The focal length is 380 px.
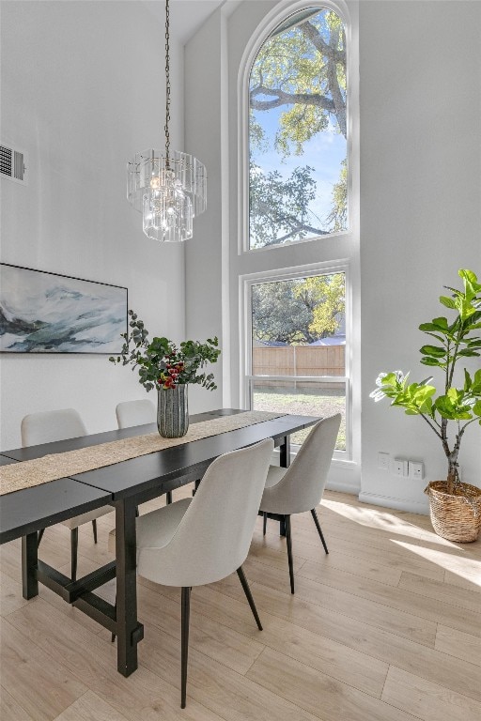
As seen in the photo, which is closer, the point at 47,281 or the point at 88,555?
the point at 88,555

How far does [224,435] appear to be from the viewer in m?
2.22

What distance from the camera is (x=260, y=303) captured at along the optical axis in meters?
4.05

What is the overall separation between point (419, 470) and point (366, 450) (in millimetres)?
415

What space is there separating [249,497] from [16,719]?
105cm

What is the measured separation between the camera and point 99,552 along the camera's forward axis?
92.4 inches

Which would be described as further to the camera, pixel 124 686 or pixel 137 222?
pixel 137 222

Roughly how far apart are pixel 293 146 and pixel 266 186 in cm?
45

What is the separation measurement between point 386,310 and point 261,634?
2.38 m

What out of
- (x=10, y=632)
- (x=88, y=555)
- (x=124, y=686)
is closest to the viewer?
(x=124, y=686)

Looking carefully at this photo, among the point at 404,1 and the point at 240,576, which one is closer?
the point at 240,576

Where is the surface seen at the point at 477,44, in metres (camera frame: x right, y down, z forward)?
(1.67, -2.23, 2.66)

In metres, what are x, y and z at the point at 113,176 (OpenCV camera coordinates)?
(-1.20, -1.73, 3.56)

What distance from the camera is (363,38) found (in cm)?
312

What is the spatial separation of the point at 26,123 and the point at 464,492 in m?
4.20

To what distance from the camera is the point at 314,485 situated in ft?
6.62

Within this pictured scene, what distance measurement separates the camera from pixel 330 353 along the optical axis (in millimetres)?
3590

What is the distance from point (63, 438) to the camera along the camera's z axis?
2.32 meters

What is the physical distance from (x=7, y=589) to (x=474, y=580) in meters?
2.48

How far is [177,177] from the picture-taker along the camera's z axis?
246 cm

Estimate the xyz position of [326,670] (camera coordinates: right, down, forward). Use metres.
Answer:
(0.33, 1.20, 1.45)

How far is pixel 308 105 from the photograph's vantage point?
12.3 feet

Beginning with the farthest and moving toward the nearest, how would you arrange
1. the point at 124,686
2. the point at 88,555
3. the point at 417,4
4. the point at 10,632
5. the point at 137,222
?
the point at 137,222, the point at 417,4, the point at 88,555, the point at 10,632, the point at 124,686
